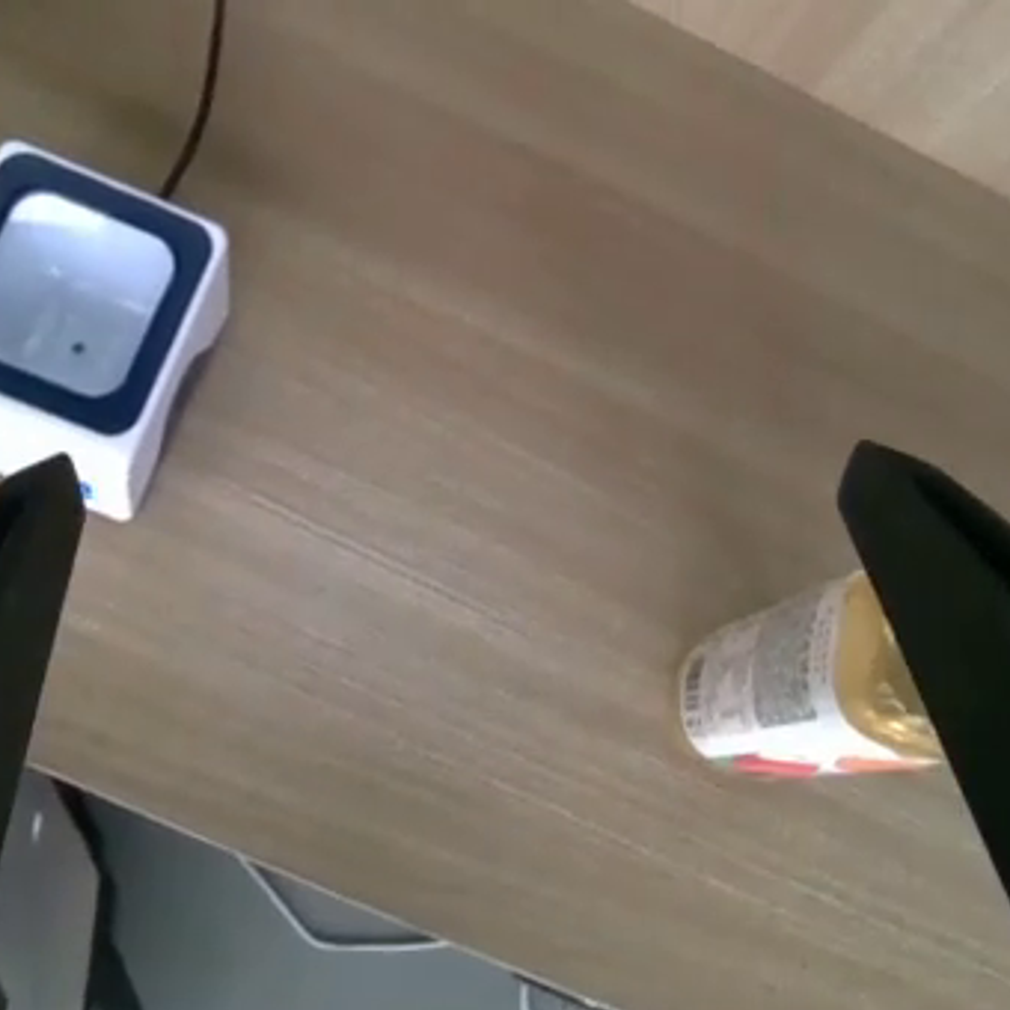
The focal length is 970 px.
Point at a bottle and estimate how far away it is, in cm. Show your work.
Location: (803, 708)
Endpoints: (760, 612), (827, 774)
Size in pixels = √((827 − 760)² + (774 − 612)²) = 175 px
Real size ≈ 6.4 cm
Distance from the camera = focal length × real size / size in pixels = 970 × 6.4 / 175 = 35.5 cm
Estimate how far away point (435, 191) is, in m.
0.477
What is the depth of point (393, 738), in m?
0.407
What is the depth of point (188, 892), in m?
1.077
